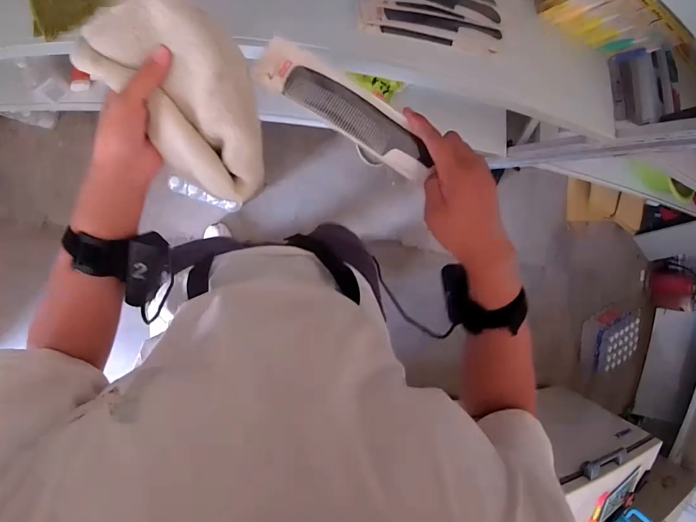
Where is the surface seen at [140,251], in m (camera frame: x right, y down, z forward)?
(-0.183, -0.006, 0.315)

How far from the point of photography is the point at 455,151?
14.95 inches

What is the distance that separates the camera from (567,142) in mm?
838

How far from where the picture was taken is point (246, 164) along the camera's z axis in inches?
12.29

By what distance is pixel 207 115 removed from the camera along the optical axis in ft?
0.943

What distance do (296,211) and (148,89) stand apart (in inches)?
43.55

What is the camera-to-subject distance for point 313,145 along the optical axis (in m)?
1.291

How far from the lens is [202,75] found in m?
0.266

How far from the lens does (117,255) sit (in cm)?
30.6

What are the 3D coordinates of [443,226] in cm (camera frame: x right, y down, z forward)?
(9.3, -3.2, 37.4)

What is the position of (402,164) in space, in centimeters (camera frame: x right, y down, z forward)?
(5.8, -9.8, 39.3)

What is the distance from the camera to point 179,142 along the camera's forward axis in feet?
0.988

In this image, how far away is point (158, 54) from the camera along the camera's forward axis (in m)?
0.259
